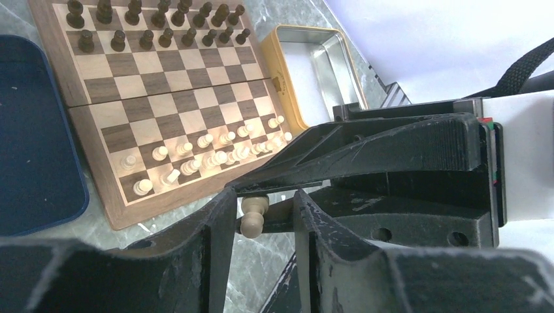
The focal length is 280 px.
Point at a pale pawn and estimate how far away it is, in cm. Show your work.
Position in the image: (255, 205)
Edges: (254, 238), (255, 197)
Size in the image = √((255 − 254)² + (238 − 197)²) = 41 px
Actual size ≈ 2.1 cm
Depth = focal length × actual size / size in the image = 280 × 2.1 / 41 = 14.3 cm
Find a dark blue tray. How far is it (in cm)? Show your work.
Position in the image: (43, 186)
Edges: (44, 55), (44, 228)
Size in the image = 228 − 55 = 173 px
Actual size ≈ 17.5 cm
Depth = focal length × actual size / size in the image = 280 × 17.5 / 173 = 28.3 cm
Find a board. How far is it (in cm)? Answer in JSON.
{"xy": [158, 97], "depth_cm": 35.9}
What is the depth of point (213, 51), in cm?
42.1
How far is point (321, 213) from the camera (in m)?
0.103
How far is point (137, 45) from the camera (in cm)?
35.8
